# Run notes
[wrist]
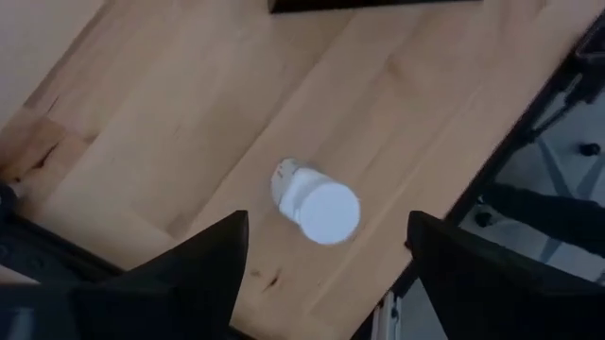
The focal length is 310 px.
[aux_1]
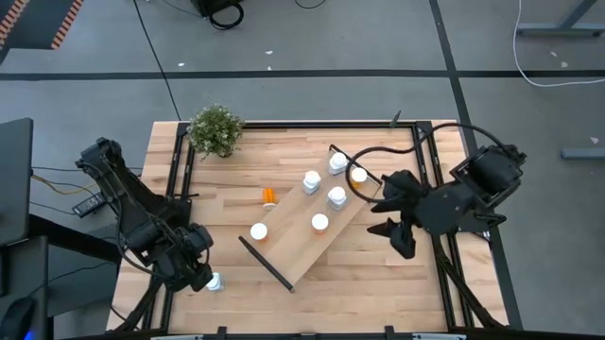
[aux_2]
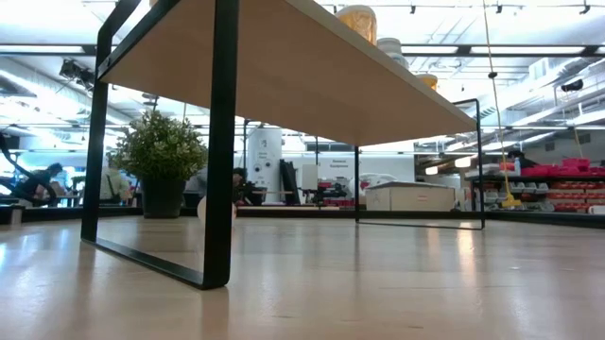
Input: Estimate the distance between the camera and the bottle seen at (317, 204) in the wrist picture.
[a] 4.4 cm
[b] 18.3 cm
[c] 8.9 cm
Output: b
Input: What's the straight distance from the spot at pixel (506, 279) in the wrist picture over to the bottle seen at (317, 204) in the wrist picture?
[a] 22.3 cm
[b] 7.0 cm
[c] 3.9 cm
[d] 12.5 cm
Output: d
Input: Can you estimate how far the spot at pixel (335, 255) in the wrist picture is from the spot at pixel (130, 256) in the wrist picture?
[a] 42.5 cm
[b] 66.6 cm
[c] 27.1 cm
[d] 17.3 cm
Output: d
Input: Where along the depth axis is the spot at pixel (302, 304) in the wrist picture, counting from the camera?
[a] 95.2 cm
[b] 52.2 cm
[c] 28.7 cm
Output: c
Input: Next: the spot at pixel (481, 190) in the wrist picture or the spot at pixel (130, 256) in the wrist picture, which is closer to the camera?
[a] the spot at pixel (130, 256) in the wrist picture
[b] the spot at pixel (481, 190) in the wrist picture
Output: a
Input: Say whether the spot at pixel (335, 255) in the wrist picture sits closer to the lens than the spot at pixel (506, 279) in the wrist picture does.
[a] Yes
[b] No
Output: b
